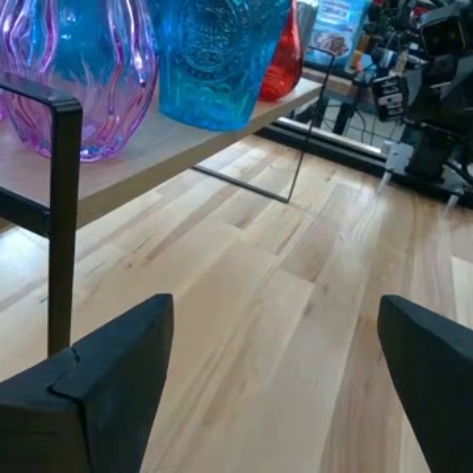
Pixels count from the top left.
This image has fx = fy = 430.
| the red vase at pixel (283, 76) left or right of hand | Right. |
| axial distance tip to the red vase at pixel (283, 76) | 253 millimeters. |
